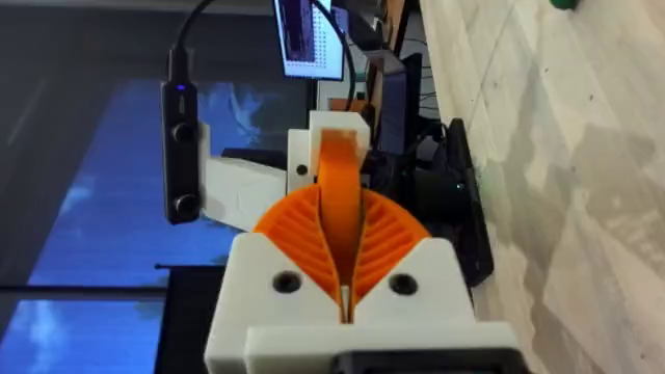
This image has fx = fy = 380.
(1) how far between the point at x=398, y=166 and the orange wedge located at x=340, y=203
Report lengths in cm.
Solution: Roughly 26.1 centimeters
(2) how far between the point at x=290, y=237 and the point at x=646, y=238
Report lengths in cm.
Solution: Roughly 19.6 centimeters
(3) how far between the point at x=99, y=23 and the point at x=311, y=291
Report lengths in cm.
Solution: Roughly 319.6 centimeters
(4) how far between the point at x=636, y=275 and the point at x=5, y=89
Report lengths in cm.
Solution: Roughly 333.5 centimeters
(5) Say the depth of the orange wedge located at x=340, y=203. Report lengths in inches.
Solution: Roughly 5.9 inches
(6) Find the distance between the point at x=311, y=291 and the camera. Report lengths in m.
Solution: Roughly 0.111 meters
